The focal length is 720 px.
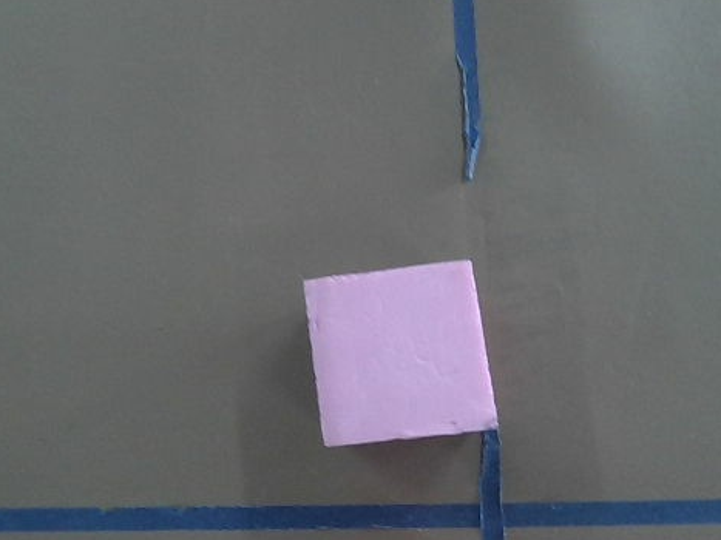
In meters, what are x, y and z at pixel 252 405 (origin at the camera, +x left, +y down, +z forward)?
(0.050, 0.063, 0.332)

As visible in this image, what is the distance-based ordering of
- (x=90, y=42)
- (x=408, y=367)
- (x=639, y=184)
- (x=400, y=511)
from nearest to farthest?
(x=408, y=367)
(x=400, y=511)
(x=639, y=184)
(x=90, y=42)

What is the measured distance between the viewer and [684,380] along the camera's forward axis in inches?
12.87

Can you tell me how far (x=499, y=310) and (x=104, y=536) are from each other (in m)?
0.21

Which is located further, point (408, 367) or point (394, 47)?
point (394, 47)

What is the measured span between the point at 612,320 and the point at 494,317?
0.05 m

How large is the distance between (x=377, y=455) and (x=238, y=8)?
0.23 meters

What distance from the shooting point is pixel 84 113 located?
358 millimetres

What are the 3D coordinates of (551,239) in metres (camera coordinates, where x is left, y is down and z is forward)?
(-0.091, -0.014, 0.340)

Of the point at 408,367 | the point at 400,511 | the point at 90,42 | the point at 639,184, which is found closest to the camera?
the point at 408,367

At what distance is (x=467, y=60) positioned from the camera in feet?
1.16

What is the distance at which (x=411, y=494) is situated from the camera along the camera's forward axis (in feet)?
1.06

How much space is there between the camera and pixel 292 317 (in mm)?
339

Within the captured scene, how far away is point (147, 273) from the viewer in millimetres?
344

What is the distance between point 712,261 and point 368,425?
7.28 inches

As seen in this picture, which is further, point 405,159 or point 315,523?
point 405,159

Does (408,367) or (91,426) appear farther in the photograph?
(91,426)

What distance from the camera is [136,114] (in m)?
0.36

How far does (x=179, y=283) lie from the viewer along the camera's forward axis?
343mm

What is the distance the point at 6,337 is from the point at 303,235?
0.15 meters

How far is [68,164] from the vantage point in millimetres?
355

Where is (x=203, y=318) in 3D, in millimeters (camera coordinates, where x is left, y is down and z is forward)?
(75, 23, 340)

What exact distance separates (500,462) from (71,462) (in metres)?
0.20
